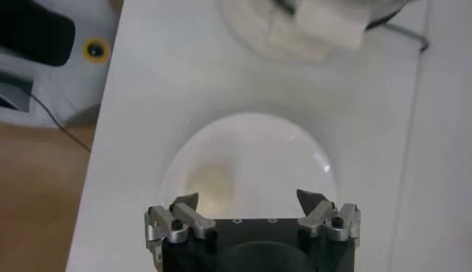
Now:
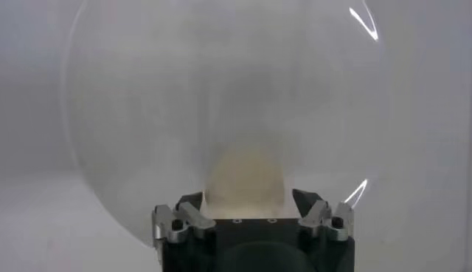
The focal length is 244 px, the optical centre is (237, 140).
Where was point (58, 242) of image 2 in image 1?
[131, 261]
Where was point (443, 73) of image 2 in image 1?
[376, 204]
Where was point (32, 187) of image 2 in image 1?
[127, 227]
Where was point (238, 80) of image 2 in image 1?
[249, 190]
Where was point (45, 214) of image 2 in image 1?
[129, 243]
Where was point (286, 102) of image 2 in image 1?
[274, 207]
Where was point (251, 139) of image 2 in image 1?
hidden
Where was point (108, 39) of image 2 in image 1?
[189, 162]
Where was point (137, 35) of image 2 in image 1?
[203, 160]
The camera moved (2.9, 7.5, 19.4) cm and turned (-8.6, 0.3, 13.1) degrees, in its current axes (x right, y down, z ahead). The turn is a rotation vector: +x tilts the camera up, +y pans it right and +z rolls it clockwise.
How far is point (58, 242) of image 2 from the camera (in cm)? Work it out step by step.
Same point in image 1: (131, 261)
Lens distortion: small
Corrected for the turn = (131, 261) rotated by (8.6, -0.3, -13.1) degrees = (161, 238)
Shift in x = 161 - 58 = 103 px
Pixels from centre = 161 - 237 = -76 px
Depth = (focal length * move right - pixels from centre * move ahead) / shift = (244 * 2.9 - (-76) * 19.4) / 103 = (707.6 - (-1474.4)) / 103 = 2182 / 103 = 21.2 cm
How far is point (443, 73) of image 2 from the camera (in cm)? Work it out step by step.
Same point in image 1: (376, 204)
Lens distortion: small
Corrected for the turn = (376, 204) rotated by (8.6, -0.3, -13.1) degrees = (378, 134)
Shift in x = 378 - 443 = -65 px
Pixels from centre = 378 - 237 = 141 px
Depth = (focal length * move right - pixels from centre * move ahead) / shift = (244 * 2.9 - 141 * 19.4) / (-65) = (707.6 - 2735.4) / (-65) = -2027.8 / (-65) = 31.2 cm
